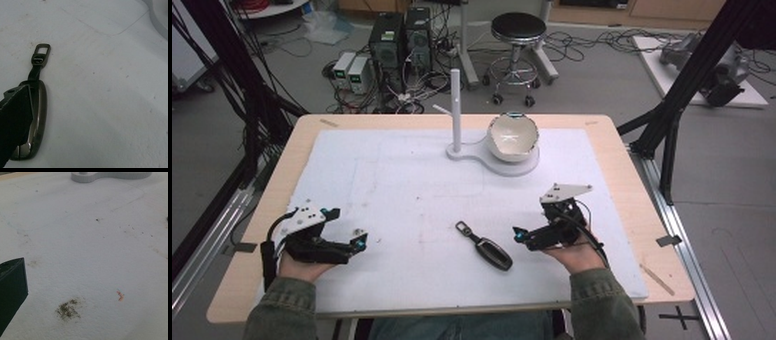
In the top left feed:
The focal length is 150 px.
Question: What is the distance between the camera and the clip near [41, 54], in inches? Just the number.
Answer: 8.5

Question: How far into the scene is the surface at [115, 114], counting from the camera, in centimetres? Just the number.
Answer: 17.5

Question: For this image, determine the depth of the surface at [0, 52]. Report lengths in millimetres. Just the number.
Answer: 229

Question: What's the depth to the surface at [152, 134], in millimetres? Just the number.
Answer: 162

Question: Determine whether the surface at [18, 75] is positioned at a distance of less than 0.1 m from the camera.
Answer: No.

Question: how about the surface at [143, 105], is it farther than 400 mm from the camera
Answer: No.

